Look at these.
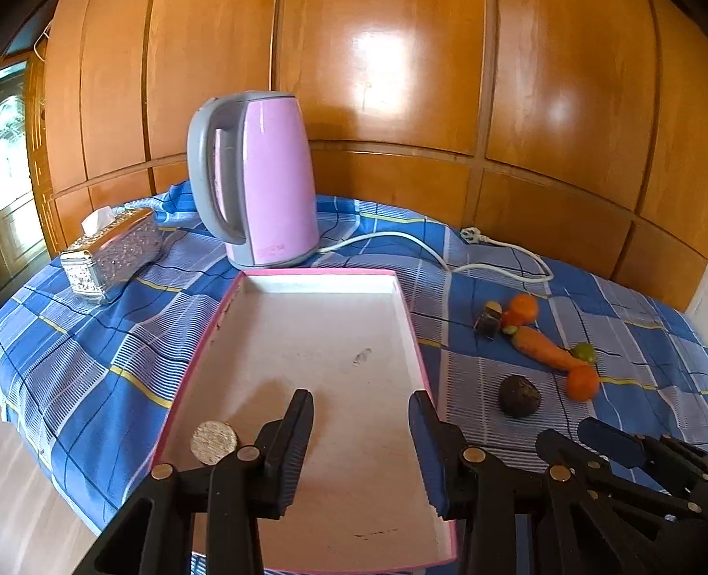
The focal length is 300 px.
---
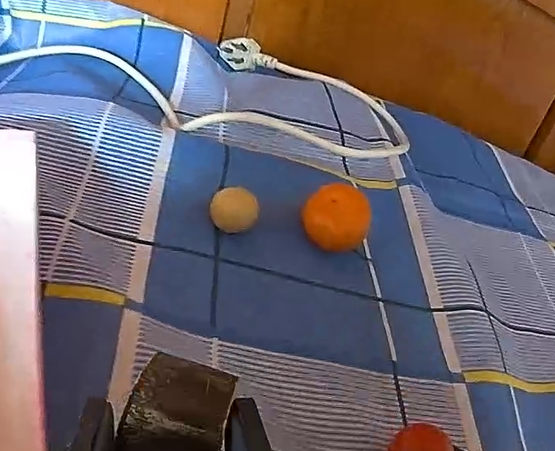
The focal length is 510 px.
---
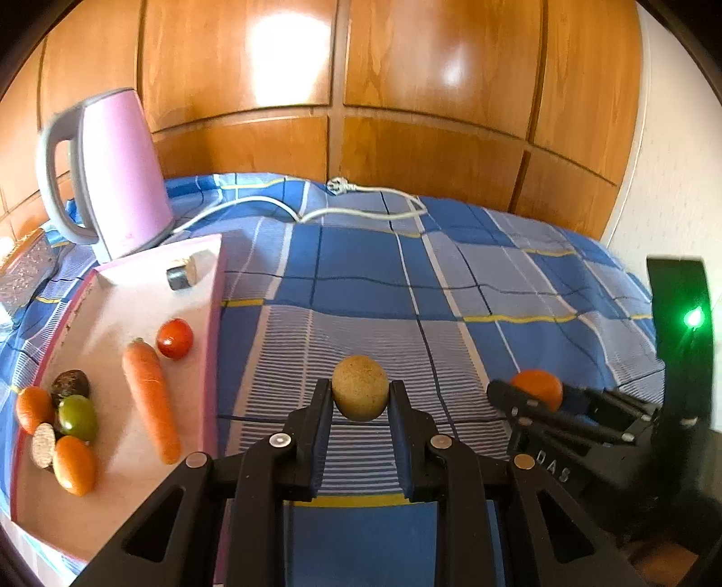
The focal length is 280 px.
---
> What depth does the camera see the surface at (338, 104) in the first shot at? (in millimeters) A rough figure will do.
466 mm.
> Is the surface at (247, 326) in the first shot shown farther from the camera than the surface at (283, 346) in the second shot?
Yes.
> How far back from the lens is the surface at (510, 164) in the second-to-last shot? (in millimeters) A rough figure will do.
506 mm.
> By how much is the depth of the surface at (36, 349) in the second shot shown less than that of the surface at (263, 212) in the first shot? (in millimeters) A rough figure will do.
206 mm.
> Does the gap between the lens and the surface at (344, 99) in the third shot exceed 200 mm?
Yes.
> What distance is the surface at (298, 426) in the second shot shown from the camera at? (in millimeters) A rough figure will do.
197 mm.
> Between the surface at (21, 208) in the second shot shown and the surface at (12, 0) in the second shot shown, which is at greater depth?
The surface at (12, 0) in the second shot shown.
